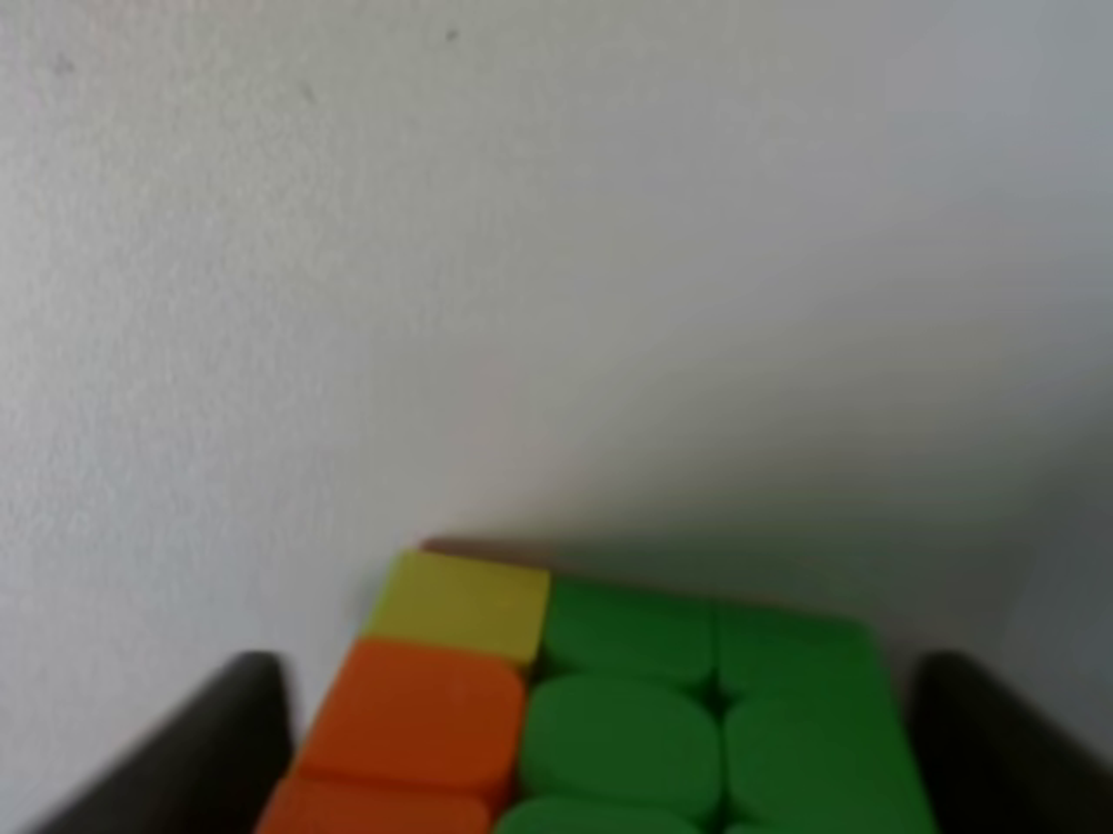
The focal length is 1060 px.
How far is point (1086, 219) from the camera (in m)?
0.113
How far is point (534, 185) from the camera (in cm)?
11.4
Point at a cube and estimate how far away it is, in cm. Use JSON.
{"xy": [611, 713], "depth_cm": 10.6}
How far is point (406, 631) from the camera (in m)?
0.115
